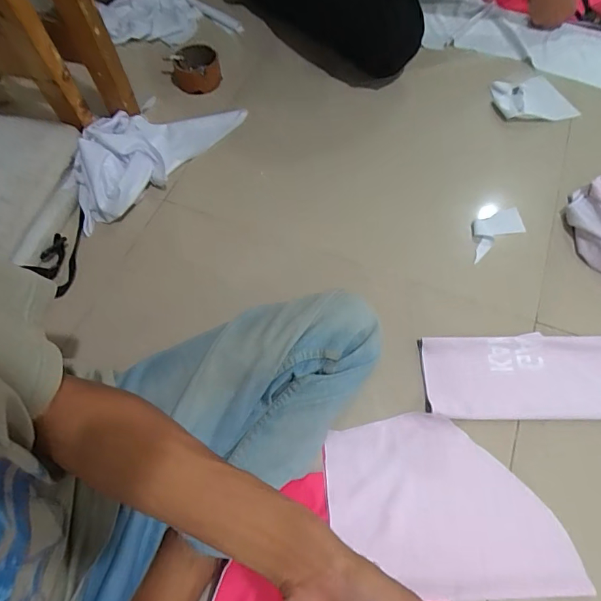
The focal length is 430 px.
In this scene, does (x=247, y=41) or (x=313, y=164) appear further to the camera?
(x=247, y=41)

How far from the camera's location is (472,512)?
0.492m

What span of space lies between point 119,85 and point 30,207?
9.47 inches

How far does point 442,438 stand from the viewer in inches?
20.59

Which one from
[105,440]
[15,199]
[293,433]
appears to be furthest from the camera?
[15,199]

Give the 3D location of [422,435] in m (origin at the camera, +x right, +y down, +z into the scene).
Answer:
(0.149, 0.165, 0.526)

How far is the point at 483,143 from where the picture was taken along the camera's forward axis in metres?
0.807

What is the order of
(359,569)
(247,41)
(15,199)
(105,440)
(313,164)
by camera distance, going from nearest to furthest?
1. (359,569)
2. (105,440)
3. (15,199)
4. (313,164)
5. (247,41)

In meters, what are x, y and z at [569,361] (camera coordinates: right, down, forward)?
(0.357, 0.081, 0.570)

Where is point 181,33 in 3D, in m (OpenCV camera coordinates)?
(-0.251, -0.561, 0.903)

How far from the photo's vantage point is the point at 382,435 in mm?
530

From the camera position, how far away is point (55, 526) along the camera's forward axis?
35.1 centimetres

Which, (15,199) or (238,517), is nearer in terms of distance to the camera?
(238,517)

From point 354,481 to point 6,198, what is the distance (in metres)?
0.631

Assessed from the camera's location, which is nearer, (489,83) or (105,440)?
(105,440)

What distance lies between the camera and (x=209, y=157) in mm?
803

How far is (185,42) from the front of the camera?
885 mm

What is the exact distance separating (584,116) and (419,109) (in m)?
0.292

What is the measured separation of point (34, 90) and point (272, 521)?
2.983ft

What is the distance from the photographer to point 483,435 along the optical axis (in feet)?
1.778

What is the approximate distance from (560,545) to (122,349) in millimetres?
603

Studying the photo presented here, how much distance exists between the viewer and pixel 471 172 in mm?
803

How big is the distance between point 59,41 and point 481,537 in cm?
89.6
